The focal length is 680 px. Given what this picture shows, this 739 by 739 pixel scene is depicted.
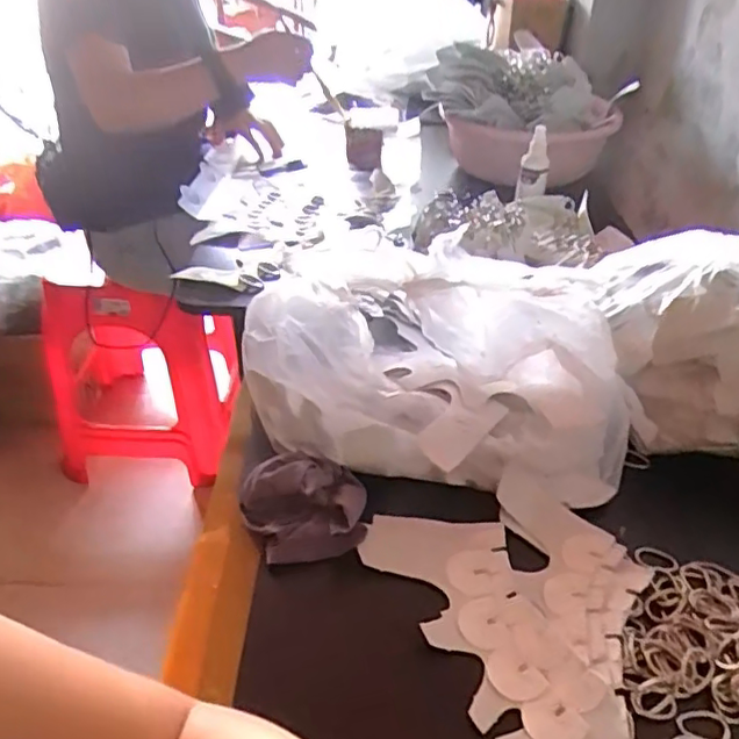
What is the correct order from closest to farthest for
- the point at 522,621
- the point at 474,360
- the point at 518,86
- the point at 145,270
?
the point at 522,621 → the point at 474,360 → the point at 518,86 → the point at 145,270

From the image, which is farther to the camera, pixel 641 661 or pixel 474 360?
pixel 474 360

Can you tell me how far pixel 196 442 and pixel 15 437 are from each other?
17.65 inches

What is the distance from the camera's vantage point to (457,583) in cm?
47.4

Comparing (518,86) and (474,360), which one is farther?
(518,86)

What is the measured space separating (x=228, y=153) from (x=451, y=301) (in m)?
0.674

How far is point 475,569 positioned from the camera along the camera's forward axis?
0.480 m

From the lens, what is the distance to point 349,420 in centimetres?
53.6

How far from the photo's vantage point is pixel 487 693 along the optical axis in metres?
0.411

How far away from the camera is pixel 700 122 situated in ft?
3.415

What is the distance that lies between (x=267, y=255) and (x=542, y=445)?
492mm

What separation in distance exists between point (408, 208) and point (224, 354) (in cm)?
90.1

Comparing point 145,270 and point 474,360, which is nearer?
point 474,360

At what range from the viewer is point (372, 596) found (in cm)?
47.7

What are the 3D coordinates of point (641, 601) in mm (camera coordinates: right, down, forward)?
(183, 156, 460)

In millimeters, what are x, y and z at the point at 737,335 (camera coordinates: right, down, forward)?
(284, -26, 527)

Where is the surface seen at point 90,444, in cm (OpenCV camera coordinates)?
(-59.3, 15.9, 145.1)

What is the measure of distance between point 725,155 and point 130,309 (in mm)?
1022

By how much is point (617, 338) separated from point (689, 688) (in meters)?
0.279

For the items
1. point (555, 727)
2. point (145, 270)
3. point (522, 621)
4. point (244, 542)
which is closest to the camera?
point (555, 727)

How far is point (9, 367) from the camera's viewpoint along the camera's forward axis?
58.84 inches

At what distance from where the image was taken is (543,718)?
0.396 metres

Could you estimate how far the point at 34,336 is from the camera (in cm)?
145.2
